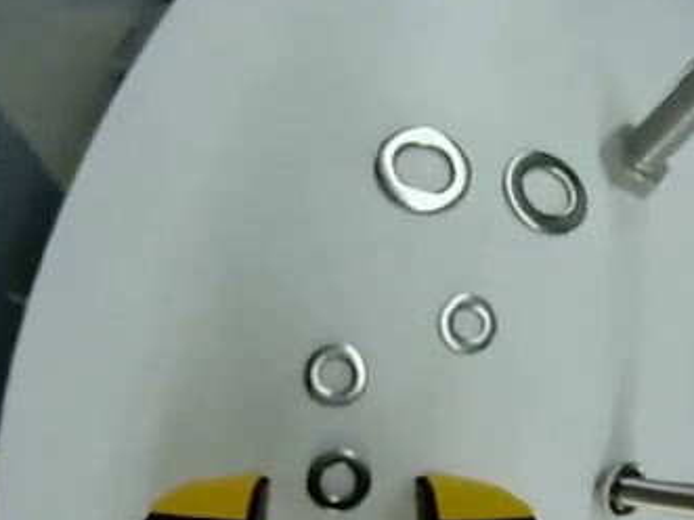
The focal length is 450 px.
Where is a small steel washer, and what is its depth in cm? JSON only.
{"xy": [336, 353], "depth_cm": 13.8}
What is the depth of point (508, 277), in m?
0.14
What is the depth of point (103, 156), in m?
0.17
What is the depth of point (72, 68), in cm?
18.6
